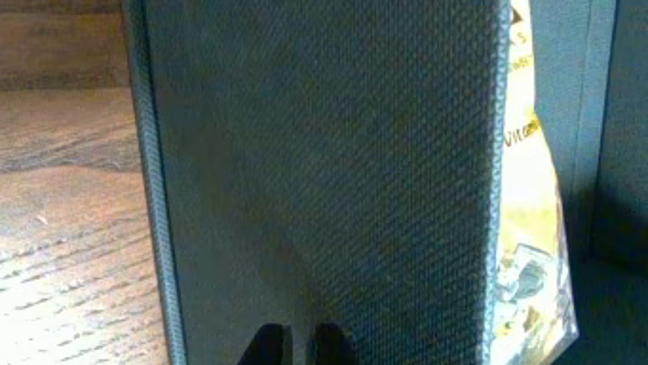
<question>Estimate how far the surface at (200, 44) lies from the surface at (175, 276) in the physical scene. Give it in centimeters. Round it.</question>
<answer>~6 centimeters.</answer>
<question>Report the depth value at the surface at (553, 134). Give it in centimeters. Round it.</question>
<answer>~23 centimeters.</answer>
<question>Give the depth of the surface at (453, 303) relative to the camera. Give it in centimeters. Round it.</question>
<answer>~8 centimeters.</answer>
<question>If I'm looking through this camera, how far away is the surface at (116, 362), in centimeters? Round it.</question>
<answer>~14 centimeters.</answer>
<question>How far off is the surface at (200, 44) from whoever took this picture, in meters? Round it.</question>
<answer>~0.10 meters.</answer>
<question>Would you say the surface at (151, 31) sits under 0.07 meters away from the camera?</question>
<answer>No.</answer>
